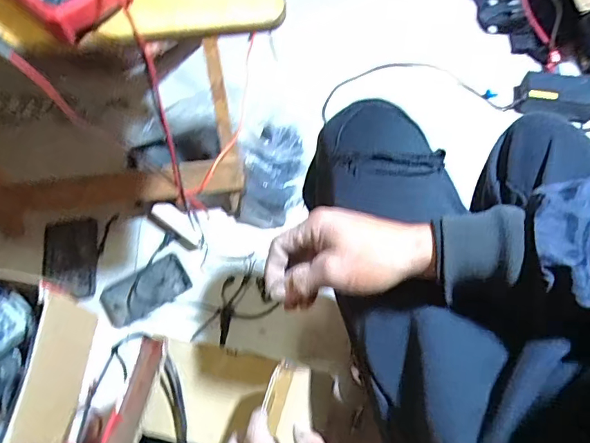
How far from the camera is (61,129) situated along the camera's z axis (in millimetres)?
1039

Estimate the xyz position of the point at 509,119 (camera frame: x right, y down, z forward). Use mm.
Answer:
(497, -236, 1065)

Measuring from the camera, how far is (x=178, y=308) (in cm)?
86.9

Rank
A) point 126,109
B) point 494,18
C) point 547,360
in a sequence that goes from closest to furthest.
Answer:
point 547,360 < point 126,109 < point 494,18

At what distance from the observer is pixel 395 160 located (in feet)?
1.50

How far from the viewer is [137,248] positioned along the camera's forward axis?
2.987ft

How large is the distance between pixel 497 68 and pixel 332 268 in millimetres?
918

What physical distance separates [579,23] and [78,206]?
3.658 feet

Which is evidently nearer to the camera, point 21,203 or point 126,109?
point 21,203

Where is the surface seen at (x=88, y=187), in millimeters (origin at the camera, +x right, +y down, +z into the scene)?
(-379, -63, 876)

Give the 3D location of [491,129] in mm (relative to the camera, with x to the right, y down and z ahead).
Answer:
(474, -221, 1110)

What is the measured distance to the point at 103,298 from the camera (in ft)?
2.86

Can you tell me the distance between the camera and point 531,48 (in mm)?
1081

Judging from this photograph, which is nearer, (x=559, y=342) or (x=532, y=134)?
(x=559, y=342)

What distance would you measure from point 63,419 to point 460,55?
1.09 metres

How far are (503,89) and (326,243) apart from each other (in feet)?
2.90

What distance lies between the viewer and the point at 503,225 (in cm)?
36.3

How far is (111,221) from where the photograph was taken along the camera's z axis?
3.055 feet

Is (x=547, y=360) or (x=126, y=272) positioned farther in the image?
(x=126, y=272)

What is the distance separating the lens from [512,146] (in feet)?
2.04

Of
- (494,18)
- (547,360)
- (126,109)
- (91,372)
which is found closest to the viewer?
(547,360)

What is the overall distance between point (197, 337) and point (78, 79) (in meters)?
0.56

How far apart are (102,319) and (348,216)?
2.073 ft
